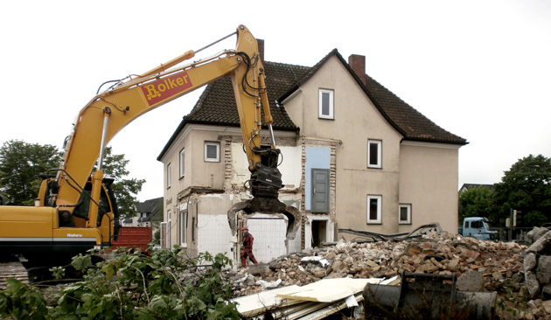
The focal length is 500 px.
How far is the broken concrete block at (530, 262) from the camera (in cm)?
836.7
